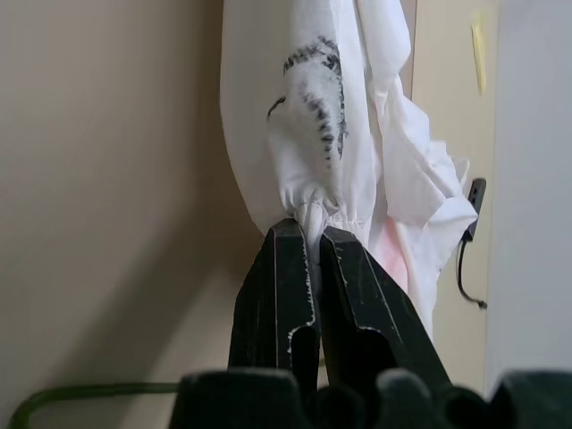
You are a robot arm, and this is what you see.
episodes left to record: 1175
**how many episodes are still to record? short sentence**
There are 1175 episodes left to record.

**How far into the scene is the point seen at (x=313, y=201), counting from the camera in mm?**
around 85 mm

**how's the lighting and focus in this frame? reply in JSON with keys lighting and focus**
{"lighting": "soft, with a shadow on the left", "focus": "jaw tips fairly clear, bottom edge blurry"}

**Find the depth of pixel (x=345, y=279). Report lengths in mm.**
around 67 mm

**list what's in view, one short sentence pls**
A white cloth with dark markings and a pinkish patch, black gripper jaws, a green cord-like thing, a small black device with a cable, and a yellow strip.

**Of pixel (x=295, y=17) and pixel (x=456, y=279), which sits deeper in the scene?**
pixel (x=456, y=279)

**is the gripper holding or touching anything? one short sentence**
Yes, its black jaws are pinching a bunched-up white cloth.

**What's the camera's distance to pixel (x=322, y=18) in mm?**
around 76 mm

